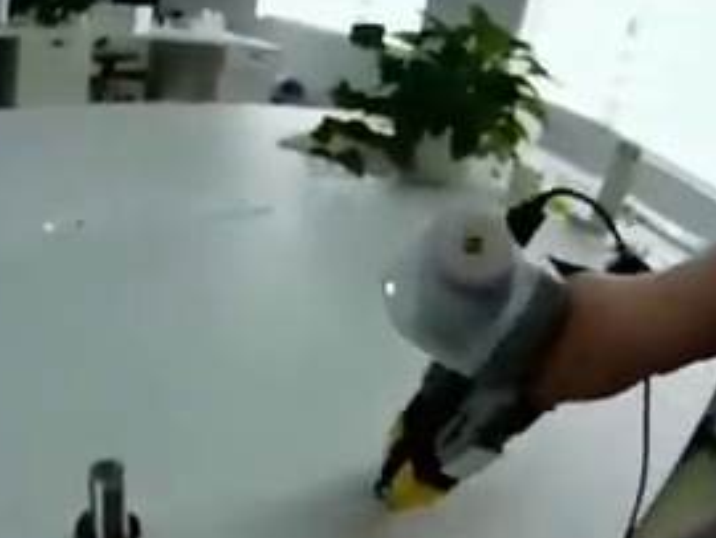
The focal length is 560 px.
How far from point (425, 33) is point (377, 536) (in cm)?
102.5

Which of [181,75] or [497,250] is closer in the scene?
[497,250]

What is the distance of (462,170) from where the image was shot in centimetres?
117.4

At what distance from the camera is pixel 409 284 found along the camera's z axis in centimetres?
26.0

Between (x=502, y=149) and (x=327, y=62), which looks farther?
(x=327, y=62)

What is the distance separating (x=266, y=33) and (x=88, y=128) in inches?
140.62

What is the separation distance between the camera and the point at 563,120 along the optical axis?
2.70 metres

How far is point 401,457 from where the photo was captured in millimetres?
354

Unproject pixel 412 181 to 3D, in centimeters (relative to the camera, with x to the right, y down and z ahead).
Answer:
(10.9, -17.0, 109.1)

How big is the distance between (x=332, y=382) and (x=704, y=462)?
2.29 metres

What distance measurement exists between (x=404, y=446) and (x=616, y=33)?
277.9cm

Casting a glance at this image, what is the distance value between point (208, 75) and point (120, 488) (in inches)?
126.59

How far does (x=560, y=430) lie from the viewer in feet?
1.60

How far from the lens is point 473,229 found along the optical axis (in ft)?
0.78

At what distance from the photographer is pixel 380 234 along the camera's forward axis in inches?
31.01

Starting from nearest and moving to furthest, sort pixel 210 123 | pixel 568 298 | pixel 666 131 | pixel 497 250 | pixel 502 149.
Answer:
pixel 497 250 < pixel 568 298 < pixel 502 149 < pixel 210 123 < pixel 666 131

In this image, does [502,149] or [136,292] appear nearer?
[136,292]

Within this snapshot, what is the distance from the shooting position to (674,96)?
230.1 centimetres

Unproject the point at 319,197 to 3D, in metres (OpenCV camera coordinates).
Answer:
(-0.057, -0.109, 0.855)

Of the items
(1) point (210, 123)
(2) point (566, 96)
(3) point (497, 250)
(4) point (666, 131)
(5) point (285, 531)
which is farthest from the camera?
(2) point (566, 96)

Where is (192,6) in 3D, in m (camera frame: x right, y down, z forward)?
(-1.422, -2.501, 4.710)

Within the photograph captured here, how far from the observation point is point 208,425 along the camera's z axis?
36.7 cm

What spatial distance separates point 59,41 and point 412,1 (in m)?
2.07
